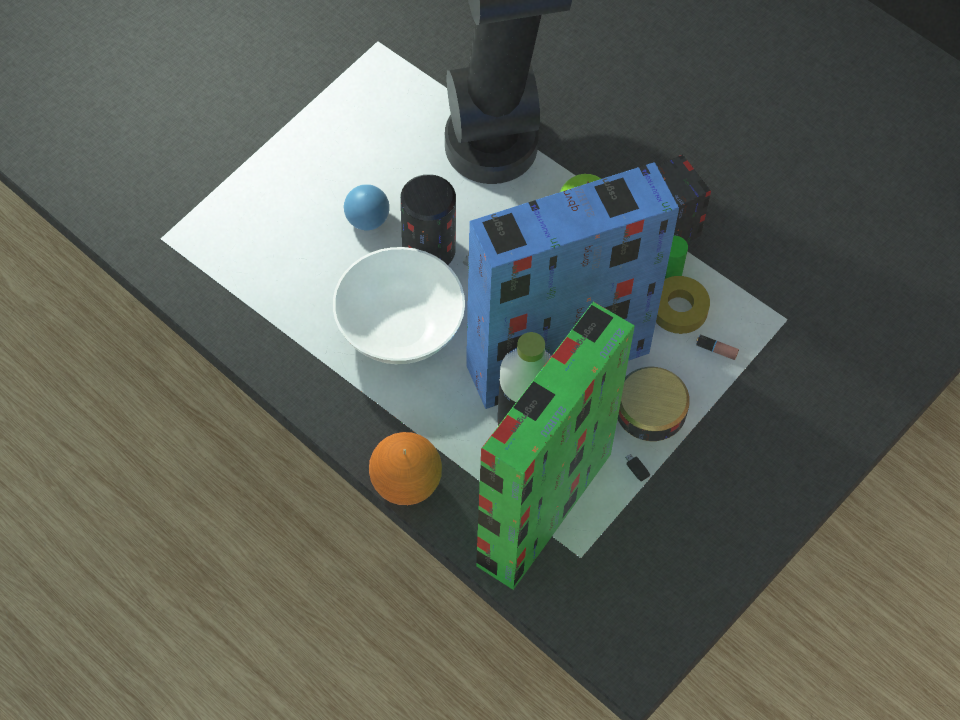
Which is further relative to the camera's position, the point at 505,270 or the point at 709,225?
the point at 709,225

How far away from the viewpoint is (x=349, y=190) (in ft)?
7.405

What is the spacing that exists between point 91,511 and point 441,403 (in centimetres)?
83.3

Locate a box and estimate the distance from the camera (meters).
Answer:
[567,267], 1.893 meters

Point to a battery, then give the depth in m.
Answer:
(717, 347), 2.140 m

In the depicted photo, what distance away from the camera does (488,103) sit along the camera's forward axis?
7.000 feet

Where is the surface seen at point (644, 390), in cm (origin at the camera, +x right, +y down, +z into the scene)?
(19.2, 3.6, 208.5)

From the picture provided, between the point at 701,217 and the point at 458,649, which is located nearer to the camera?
the point at 701,217

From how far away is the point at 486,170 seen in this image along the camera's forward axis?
2.237 meters

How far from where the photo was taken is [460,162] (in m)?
2.245

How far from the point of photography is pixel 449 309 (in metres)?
2.148

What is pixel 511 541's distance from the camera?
6.199 ft

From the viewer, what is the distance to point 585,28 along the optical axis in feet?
7.848

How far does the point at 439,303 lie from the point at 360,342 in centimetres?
11.0

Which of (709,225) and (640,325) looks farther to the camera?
(709,225)

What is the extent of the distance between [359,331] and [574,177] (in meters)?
0.330

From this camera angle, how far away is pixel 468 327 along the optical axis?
2.049 metres

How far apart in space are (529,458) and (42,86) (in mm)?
964

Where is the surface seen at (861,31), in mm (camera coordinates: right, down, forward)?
(512, -441, 2398)
